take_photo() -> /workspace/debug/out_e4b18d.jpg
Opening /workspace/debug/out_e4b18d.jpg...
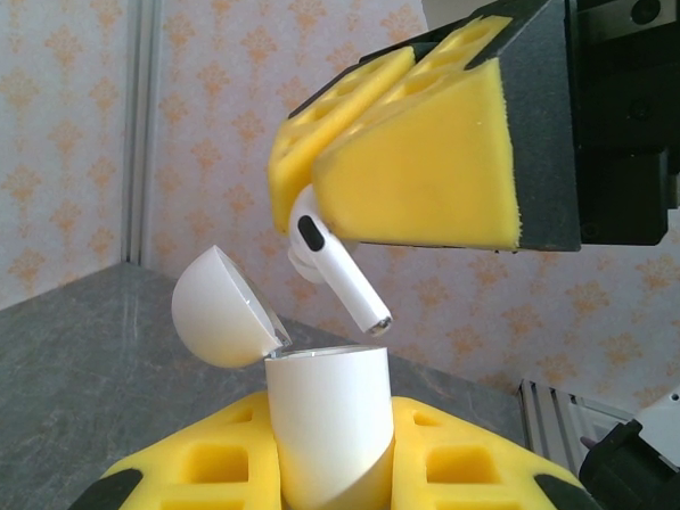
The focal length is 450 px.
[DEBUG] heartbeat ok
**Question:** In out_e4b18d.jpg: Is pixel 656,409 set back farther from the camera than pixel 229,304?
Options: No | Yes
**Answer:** Yes

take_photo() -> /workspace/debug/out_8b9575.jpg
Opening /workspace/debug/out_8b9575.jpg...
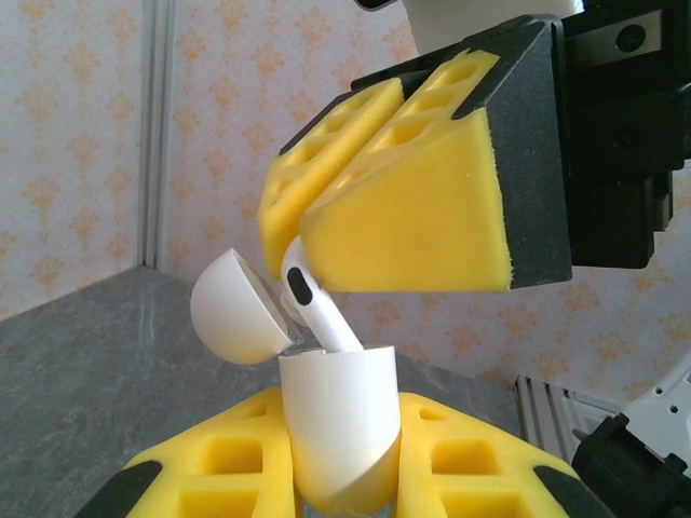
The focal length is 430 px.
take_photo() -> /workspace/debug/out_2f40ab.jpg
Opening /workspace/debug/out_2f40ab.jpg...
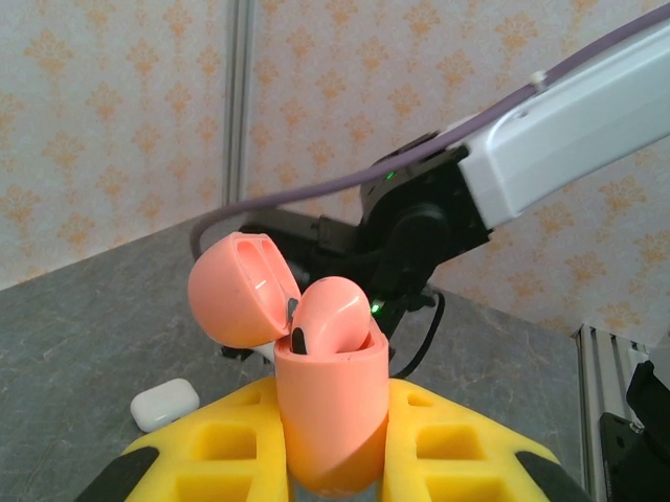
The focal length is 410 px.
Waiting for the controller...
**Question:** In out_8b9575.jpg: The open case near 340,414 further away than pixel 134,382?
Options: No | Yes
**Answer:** No

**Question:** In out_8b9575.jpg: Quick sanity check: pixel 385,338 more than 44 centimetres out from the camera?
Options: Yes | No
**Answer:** Yes

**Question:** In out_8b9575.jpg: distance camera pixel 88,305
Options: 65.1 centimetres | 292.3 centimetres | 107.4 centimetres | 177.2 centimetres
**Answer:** 65.1 centimetres

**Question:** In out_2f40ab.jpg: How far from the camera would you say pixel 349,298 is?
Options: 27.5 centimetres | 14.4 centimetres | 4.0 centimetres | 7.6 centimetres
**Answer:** 7.6 centimetres

